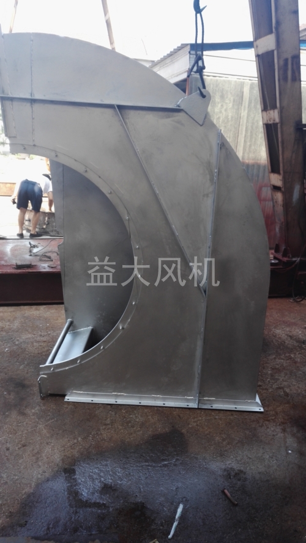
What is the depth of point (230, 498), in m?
1.825
